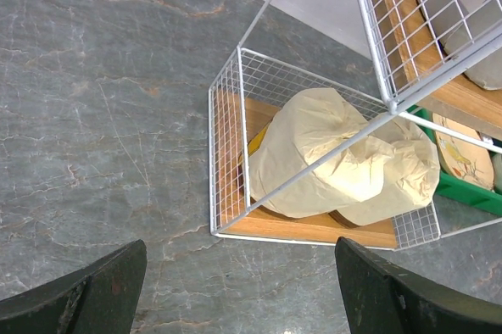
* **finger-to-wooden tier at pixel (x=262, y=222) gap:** 23.9 cm.
